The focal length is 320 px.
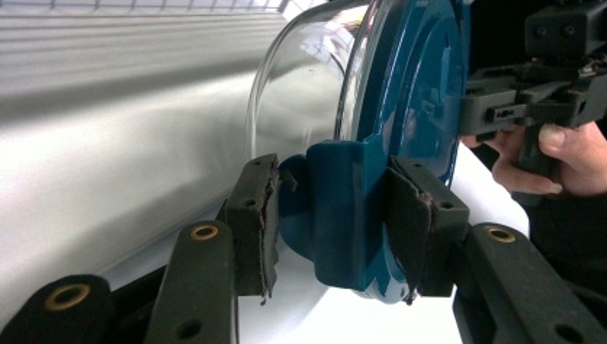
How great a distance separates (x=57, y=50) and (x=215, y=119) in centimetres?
9.5

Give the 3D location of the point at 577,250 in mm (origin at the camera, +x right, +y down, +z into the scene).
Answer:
(231, 66, 264)

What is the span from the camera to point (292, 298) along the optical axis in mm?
188

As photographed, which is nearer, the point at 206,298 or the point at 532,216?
the point at 206,298

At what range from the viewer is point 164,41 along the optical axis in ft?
0.753

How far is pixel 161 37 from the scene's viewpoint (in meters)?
0.230

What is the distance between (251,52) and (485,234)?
0.863ft

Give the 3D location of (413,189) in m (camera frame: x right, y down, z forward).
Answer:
(0.029, 0.005, 0.083)

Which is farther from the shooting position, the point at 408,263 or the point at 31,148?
the point at 31,148

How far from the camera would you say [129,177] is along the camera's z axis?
0.528 feet

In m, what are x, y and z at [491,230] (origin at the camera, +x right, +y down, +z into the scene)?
(0.041, 0.013, 0.069)

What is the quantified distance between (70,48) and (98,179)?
3.52 inches

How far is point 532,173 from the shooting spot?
0.805ft

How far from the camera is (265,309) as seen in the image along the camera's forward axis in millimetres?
175

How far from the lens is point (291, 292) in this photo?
190 millimetres

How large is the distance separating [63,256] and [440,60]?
19.3 centimetres

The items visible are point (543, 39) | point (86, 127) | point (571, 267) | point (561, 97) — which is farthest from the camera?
point (571, 267)

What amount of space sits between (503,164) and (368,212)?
0.227 meters

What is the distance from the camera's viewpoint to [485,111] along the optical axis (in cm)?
18.6

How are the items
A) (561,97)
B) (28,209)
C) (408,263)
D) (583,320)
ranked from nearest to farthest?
(583,320)
(408,263)
(28,209)
(561,97)

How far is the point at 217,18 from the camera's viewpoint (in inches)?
11.21

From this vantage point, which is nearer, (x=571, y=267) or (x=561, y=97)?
(x=561, y=97)
